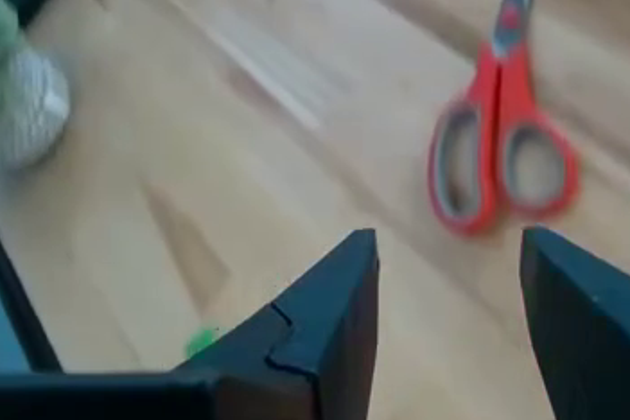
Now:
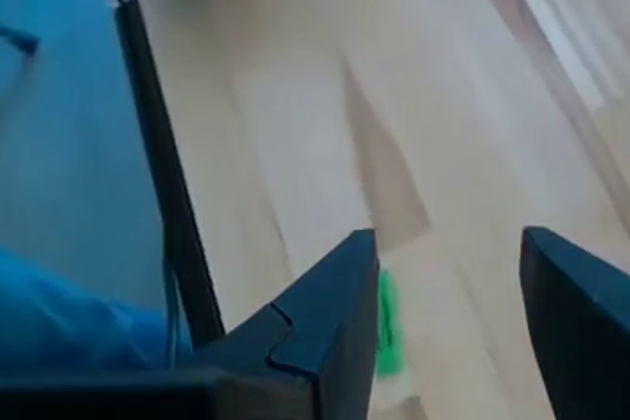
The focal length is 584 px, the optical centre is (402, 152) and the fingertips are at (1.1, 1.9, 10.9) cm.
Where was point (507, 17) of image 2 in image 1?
[244, 96]
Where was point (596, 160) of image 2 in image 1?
[329, 165]
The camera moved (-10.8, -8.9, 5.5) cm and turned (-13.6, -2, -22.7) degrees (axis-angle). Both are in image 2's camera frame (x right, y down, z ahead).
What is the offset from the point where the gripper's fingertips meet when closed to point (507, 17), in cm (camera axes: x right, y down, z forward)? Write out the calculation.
In image 1: (244, 96)
Lens distortion: small
With the camera's turn undone = (244, 96) rotated by (13.6, 2, 22.7) degrees = (320, -103)
Parallax in x = 320 - 507 = -187 px
Pixels from centre = 320 - 402 = -82 px
Depth = (focal length * move right - pixels from centre * move ahead) / parallax = (584 * (-10.8) - (-82) * 5.5) / (-187) = (-6307.2 - (-451)) / (-187) = -5856.2 / (-187) = 31.3 cm
Right of the camera = (x - centre x) * depth / focal length = (507 - 402) * 31.3 / 584 = 5.6 cm
Down from the camera = (y - centre y) * depth / focal length = (17 - 152) * 31.3 / 584 = -7.2 cm
Offset = (right, down, depth) - fingertips = (5.6, -7.2, 31.3) - (1.1, 1.9, 10.9) = (4.5, -9.1, 20.4) cm
Between the fingers? no
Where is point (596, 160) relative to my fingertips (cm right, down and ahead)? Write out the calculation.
In image 1: (329, 165)
Lens distortion: small
With the camera's turn undone = (329, 165) rotated by (13.6, 2, 22.7) degrees = (376, 2)
Parallax in x = 376 - 596 = -220 px
Pixels from centre = 376 - 402 = -26 px
Depth = (focal length * move right - pixels from centre * move ahead) / parallax = (584 * (-10.8) - (-26) * 5.5) / (-220) = (-6307.2 - (-143)) / (-220) = -6164.2 / (-220) = 28.0 cm
Right of the camera = (x - centre x) * depth / focal length = (596 - 402) * 28.0 / 584 = 9.3 cm
Down from the camera = (y - centre y) * depth / focal length = (160 - 152) * 28.0 / 584 = 0.4 cm
Offset = (right, down, depth) - fingertips = (9.3, 0.4, 28.0) - (1.1, 1.9, 10.9) = (8.2, -1.5, 17.1) cm
Between the fingers? no
